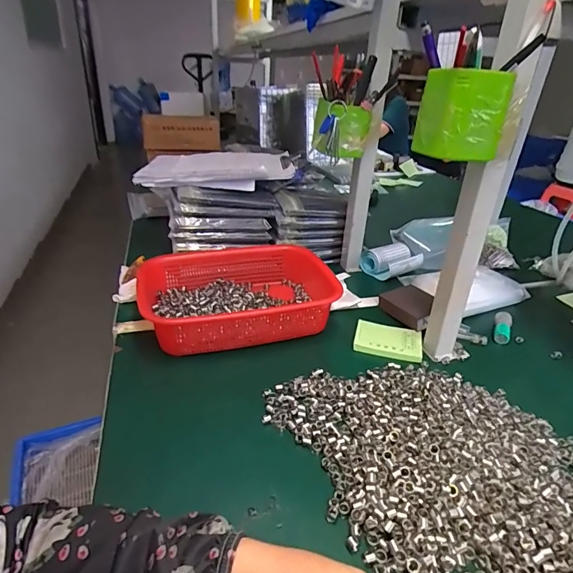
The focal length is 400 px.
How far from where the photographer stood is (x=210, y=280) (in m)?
0.70

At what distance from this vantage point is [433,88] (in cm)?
41.2

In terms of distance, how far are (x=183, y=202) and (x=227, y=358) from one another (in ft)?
0.98

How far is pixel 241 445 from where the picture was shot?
2.054 ft

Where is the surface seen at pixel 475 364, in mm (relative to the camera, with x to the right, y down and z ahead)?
(275, 113, 582)

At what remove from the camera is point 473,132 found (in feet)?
1.32

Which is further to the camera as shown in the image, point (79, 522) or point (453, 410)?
point (453, 410)

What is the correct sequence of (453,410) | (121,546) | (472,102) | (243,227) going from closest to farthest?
(121,546), (472,102), (453,410), (243,227)

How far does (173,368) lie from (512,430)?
0.46 meters

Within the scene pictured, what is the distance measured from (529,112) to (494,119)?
514 mm

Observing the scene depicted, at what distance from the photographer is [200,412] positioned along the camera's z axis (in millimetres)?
624

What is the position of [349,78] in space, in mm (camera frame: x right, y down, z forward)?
(103, -337, 649)

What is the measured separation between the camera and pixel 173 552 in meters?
0.27

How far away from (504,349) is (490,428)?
0.21 meters

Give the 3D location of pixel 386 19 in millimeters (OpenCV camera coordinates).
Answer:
(163, -435, 653)

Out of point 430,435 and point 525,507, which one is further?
point 430,435

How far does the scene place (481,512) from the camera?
1.167 feet

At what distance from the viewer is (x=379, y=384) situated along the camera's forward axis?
19.88 inches

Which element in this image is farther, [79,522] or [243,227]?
[243,227]

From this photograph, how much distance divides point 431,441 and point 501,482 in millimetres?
70

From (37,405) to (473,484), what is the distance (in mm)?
2133

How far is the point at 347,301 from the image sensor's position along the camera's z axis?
2.244 ft

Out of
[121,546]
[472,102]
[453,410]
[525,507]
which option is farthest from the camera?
[453,410]
